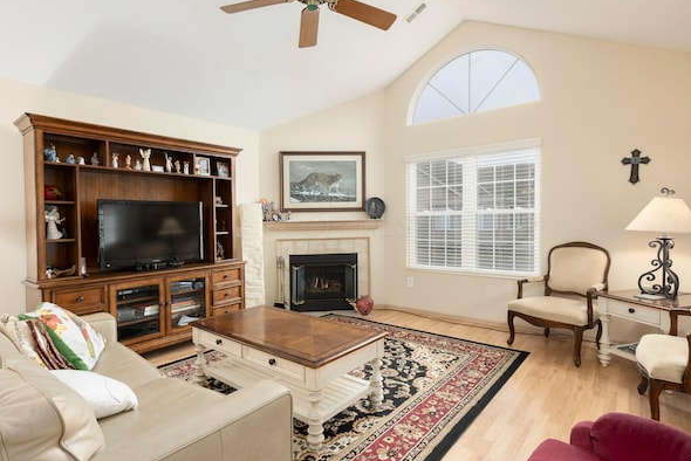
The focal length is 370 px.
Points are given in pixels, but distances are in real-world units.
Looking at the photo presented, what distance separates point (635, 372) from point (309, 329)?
2.66m

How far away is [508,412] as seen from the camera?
2428 millimetres

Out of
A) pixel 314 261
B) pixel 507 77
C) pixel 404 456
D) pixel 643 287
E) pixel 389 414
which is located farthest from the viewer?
pixel 314 261

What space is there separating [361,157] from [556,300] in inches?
114

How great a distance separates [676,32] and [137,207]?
4747mm

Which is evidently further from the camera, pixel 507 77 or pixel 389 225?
pixel 389 225

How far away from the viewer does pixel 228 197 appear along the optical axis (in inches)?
167

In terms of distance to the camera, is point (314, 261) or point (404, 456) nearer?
point (404, 456)

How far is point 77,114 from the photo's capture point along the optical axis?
3.26m

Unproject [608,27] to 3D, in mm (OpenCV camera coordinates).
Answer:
(2277, -1764, 3230)

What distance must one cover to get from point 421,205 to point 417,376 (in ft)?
8.22

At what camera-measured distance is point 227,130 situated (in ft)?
15.1

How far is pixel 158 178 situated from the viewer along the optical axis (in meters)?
3.87

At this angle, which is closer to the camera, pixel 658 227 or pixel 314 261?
pixel 658 227

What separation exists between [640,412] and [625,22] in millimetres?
2953

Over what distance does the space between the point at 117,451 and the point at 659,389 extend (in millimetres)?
2806

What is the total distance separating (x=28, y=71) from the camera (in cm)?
288

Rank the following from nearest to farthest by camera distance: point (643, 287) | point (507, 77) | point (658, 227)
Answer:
point (658, 227), point (643, 287), point (507, 77)

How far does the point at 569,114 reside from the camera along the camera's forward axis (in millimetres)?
3756

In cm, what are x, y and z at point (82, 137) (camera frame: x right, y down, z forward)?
(-221, -78, 303)

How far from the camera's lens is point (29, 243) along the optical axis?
9.70 ft

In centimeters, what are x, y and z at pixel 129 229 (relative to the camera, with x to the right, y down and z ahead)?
(-200, -1, 335)

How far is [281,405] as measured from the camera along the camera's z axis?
4.40ft
